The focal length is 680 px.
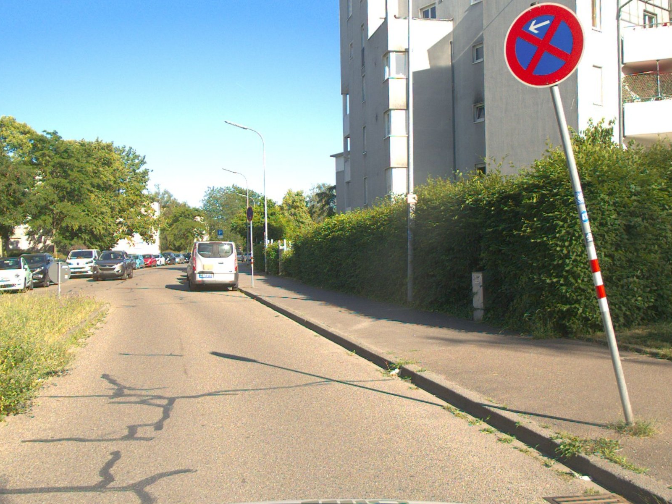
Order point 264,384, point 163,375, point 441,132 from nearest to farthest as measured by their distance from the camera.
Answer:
point 264,384
point 163,375
point 441,132

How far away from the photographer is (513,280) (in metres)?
11.6

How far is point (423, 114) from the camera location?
110 ft

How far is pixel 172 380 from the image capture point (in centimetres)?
811

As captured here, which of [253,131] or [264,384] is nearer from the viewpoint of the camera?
[264,384]

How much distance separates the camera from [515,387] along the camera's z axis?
6927mm

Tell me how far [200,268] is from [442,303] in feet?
47.2

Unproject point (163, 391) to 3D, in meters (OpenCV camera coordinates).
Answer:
(-1.92, 1.48, 7.51)

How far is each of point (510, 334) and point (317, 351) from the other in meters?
3.06

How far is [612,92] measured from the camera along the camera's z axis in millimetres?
26772

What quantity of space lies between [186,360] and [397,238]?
327 inches

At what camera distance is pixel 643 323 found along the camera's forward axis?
10.5m

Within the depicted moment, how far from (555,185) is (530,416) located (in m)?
5.54

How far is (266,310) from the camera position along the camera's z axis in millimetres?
17979

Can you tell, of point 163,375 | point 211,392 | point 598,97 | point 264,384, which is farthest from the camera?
point 598,97

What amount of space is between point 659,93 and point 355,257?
14.4m

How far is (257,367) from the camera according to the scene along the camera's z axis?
9.18m

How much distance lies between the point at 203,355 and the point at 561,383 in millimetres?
5373

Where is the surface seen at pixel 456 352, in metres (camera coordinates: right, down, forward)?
(1.62, 1.28, 9.16)

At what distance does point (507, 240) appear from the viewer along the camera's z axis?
12.2 metres

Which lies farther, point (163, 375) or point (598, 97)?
point (598, 97)

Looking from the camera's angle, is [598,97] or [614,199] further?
[598,97]

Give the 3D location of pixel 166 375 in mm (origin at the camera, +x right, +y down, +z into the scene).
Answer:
(-2114, 1473, 8426)
